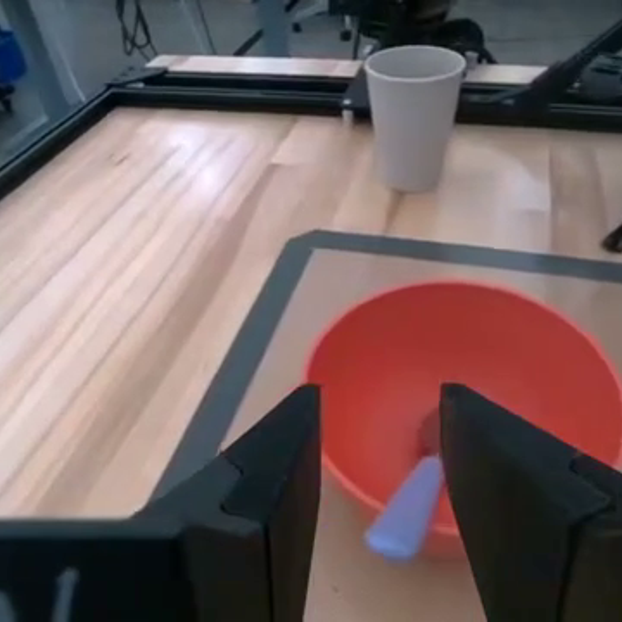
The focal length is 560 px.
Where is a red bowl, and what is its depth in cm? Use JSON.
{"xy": [434, 334], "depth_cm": 33.0}
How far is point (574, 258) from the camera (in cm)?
44.3
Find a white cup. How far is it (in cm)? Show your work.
Location: (406, 139)
Endpoints: (415, 47), (415, 190)
Apparent span = 190 - 47 = 143 px
True span ≈ 12.6 cm
Distance from the camera = focal length · true span / apparent span = 560 · 12.6 / 143 = 49.3 cm
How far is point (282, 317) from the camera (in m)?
0.410
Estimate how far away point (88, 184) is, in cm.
57.4
